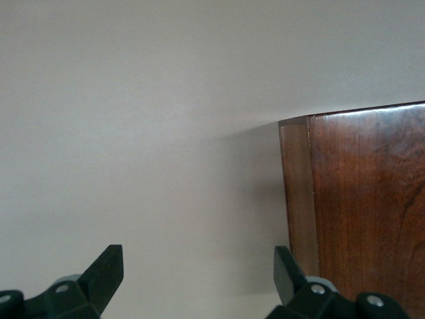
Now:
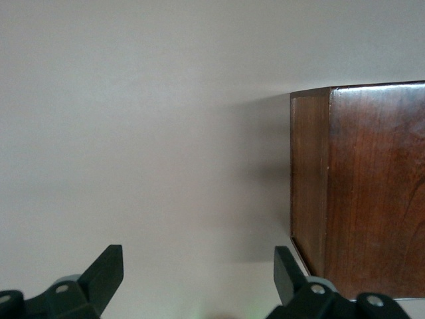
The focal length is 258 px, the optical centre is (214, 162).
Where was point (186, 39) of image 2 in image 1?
[176, 78]
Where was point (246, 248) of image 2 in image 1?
[247, 280]
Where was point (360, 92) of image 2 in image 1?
[337, 118]
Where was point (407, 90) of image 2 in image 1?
[382, 114]
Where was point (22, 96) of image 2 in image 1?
[26, 139]
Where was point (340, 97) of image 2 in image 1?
[317, 124]
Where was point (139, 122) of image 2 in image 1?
[134, 157]
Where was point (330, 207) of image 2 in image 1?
[320, 233]
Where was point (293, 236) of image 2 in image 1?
hidden
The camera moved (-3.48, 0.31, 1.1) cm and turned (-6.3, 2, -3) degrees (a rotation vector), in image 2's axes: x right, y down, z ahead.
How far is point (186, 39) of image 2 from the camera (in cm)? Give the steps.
Match in image 1: (176, 78)
Lens distortion: small
Without the rotation = (176, 78) rotated by (6.3, -2, 3) degrees = (170, 42)
Disparity in x = 170 - 186 = -16 px
Pixels from centre = 170 - 214 = -44 px
Depth = (focal length * move right - pixels from centre * move ahead) / disparity = (258 * (-3.48) - (-44) * 1.1) / (-16) = (-897.84 - (-48.4)) / (-16) = -849.44 / (-16) = 53.1 cm
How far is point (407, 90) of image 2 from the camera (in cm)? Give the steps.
Match in image 1: (382, 114)
Lens distortion: small
Without the rotation = (382, 114) rotated by (6.3, -2, 3) degrees = (376, 94)
Disparity in x = 376 - 407 = -31 px
Pixels from centre = 376 - 214 = 162 px
Depth = (focal length * move right - pixels from centre * move ahead) / disparity = (258 * (-3.48) - 162 * 1.1) / (-31) = (-897.84 - 178.2) / (-31) = -1076.04 / (-31) = 34.7 cm
